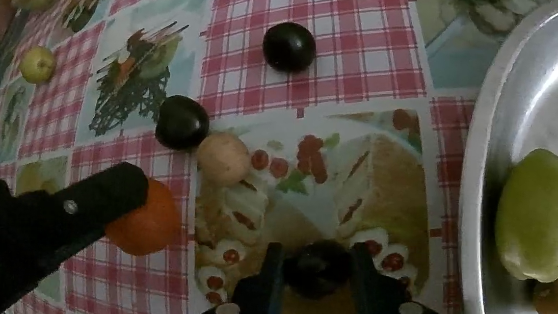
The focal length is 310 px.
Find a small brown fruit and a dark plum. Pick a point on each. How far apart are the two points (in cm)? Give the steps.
Small brown fruit: pixel (224, 157), depth ≈ 13.4 cm
Dark plum: pixel (315, 270), depth ≈ 11.4 cm
Offset in the image plane ≈ 5.9 cm
Depth offset = 13.4 - 11.4 = 2.0 cm
Distance = √(offset in the image plane² + depth offset²) = √(5.9² + 2.0²) = 6.2 cm
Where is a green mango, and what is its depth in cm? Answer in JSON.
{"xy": [540, 214], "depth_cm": 8.8}
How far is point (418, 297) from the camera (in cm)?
12.1
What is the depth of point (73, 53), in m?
0.218
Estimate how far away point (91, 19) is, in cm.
22.2
